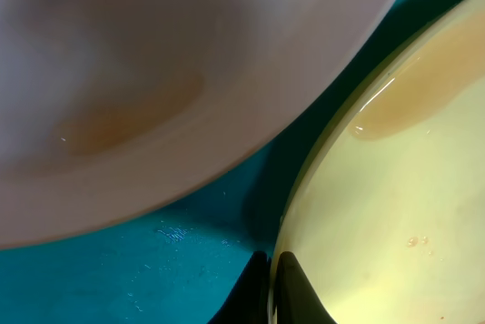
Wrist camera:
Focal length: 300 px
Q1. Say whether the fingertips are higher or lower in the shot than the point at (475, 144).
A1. Lower.

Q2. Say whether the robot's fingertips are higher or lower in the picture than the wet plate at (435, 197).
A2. Lower.

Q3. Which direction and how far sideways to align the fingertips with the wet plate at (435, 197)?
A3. Right 58 millimeters.

